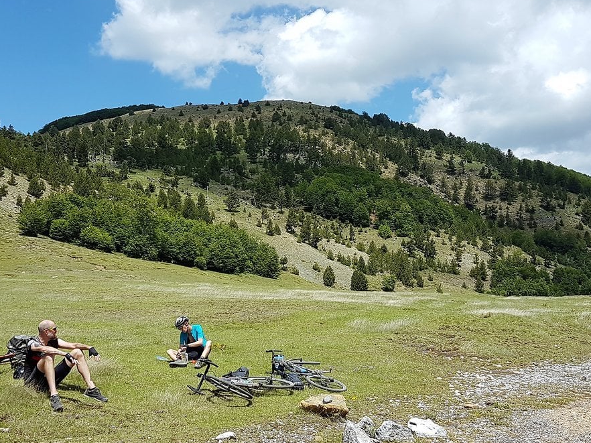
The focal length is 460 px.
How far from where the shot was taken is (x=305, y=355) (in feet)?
69.3

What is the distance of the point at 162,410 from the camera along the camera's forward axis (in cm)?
1203

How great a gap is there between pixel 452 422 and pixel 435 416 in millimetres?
592

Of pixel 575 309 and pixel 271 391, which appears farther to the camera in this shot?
pixel 575 309

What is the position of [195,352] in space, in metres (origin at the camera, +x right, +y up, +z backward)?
(-3.90, -5.17, -17.79)

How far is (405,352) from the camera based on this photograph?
22.8m

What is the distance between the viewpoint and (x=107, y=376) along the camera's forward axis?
1487cm

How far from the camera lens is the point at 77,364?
1265cm

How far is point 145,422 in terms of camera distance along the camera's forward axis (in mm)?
10995

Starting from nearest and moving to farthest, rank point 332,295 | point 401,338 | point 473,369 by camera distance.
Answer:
point 473,369, point 401,338, point 332,295

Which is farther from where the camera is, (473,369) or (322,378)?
(473,369)

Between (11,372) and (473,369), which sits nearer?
(11,372)

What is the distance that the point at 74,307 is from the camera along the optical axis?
35.1 meters

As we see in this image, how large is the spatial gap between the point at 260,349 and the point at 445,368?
8339mm

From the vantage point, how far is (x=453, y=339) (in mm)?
25912

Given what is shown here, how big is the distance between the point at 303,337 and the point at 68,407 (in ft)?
52.0

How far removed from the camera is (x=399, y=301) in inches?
1824

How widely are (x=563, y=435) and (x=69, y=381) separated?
13.8 meters

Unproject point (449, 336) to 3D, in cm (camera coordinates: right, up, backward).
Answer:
(880, -663, -2651)

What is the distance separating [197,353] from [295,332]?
417 inches

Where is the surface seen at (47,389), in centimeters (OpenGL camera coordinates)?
(-675, -460, -1222)

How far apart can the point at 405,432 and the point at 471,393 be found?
650 centimetres

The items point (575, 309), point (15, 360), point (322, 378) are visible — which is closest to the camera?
point (15, 360)
